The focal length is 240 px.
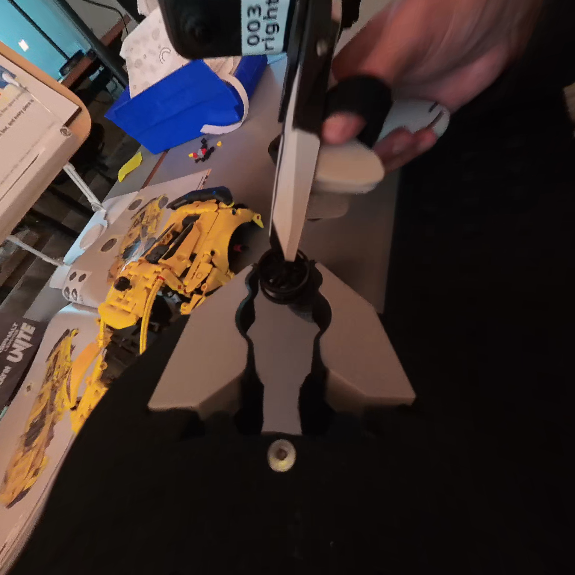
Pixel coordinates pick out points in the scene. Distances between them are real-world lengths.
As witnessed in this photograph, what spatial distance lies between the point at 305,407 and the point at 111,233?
452 millimetres

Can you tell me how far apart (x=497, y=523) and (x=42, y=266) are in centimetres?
380.0

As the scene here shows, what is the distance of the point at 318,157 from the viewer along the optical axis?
131mm

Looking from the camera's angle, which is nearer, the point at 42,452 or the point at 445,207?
the point at 445,207

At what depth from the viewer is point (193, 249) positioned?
0.232 m

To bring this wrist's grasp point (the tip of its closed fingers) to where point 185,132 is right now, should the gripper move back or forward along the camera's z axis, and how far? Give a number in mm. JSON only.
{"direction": "forward", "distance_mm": 328}

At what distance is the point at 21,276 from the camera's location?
280.5 centimetres

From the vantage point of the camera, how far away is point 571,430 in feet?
0.323

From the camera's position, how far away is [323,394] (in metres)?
0.075

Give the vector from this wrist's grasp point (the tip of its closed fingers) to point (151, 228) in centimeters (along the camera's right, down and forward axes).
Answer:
(-22.1, -8.2, 23.9)

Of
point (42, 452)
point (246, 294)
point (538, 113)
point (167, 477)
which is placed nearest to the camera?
point (167, 477)

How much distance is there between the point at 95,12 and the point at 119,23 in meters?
2.842

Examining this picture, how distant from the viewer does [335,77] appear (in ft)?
0.447

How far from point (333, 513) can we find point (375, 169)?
15.2 centimetres

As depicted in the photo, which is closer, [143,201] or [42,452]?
[42,452]

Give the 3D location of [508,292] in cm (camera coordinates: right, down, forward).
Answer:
(11.7, 0.3, 12.8)

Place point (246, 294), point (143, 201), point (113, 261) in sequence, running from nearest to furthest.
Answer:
point (246, 294)
point (113, 261)
point (143, 201)

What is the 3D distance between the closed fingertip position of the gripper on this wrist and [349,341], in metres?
0.081

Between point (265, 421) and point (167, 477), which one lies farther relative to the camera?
point (265, 421)

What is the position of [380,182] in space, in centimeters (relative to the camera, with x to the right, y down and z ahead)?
(8.9, -10.0, 23.1)

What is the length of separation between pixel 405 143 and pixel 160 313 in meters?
0.247

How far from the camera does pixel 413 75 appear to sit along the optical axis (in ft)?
0.442

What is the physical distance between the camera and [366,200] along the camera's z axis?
0.756 ft

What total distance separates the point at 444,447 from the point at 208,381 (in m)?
0.060

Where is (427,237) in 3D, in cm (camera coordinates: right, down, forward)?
(9.6, -3.4, 16.6)

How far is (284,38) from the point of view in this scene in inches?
6.65

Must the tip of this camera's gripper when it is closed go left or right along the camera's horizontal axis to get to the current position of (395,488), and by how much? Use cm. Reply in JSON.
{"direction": "right", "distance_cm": 2.0}
